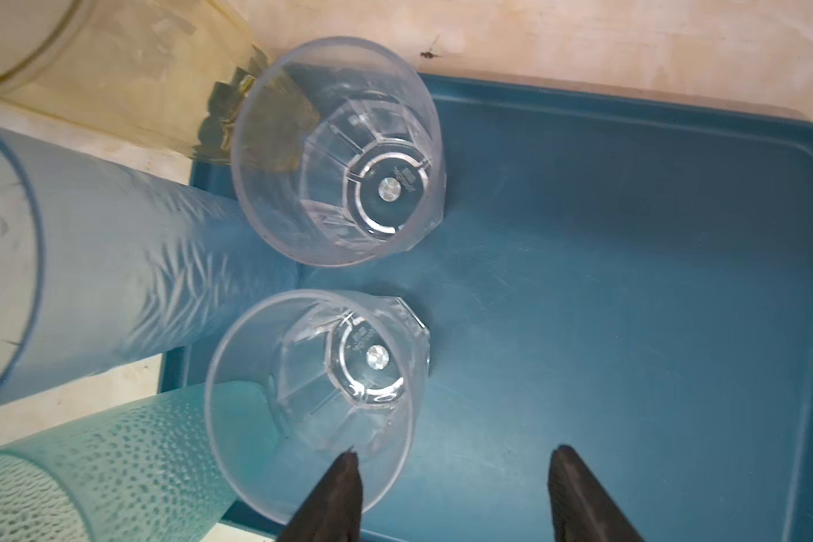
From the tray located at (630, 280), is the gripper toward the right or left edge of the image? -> left
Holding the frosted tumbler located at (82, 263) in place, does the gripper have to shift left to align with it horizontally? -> yes
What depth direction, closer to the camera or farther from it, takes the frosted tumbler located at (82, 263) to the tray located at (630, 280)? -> farther
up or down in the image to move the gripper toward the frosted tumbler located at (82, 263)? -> up
